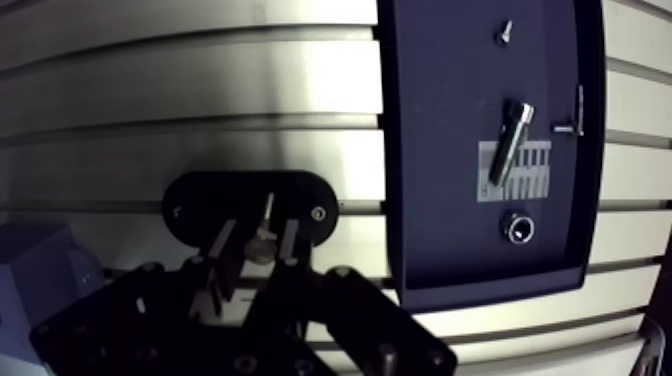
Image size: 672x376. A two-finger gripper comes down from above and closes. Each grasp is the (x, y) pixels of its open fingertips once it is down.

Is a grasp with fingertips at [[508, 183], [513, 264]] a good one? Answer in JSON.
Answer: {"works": false, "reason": "blocked"}

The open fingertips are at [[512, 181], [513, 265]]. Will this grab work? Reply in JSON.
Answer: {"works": false, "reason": "blocked"}

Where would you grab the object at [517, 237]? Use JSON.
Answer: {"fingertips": [[494, 251], [532, 197]]}

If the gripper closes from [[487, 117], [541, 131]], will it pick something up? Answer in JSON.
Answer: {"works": true}

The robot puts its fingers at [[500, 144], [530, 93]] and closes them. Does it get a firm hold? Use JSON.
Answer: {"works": false, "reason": "finger_hits_object"}

